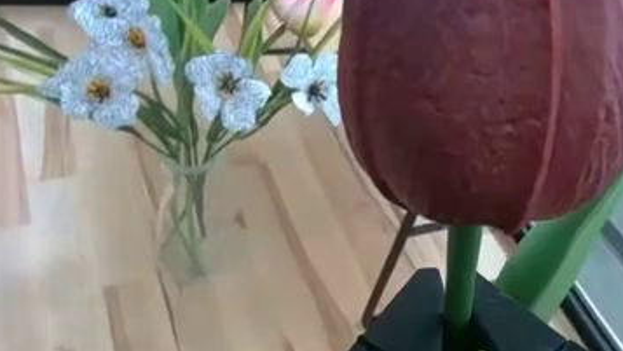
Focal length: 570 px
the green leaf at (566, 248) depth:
11 centimetres.
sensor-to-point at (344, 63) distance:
8 centimetres.
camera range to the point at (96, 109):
27 centimetres.
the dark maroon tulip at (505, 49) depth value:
7 centimetres.
